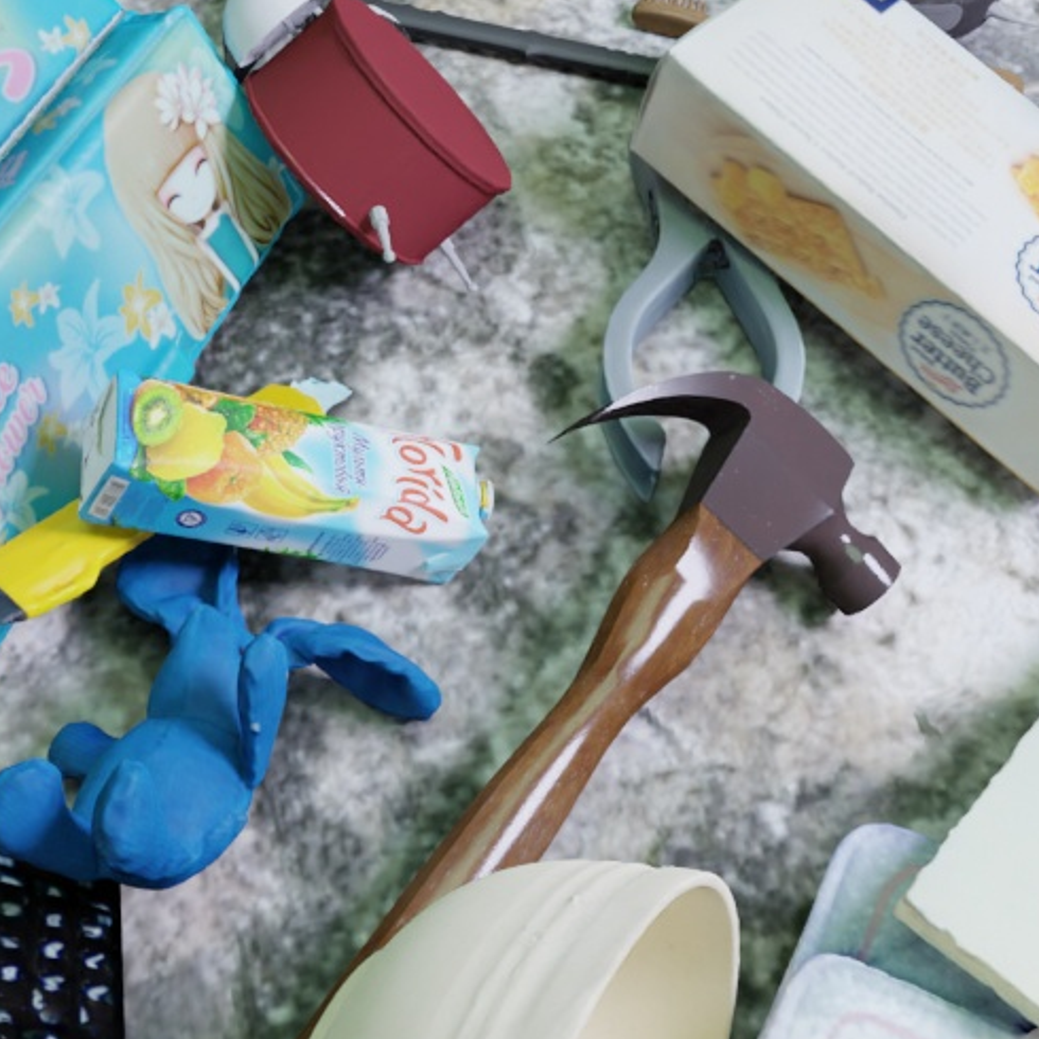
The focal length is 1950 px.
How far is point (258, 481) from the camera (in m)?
0.59
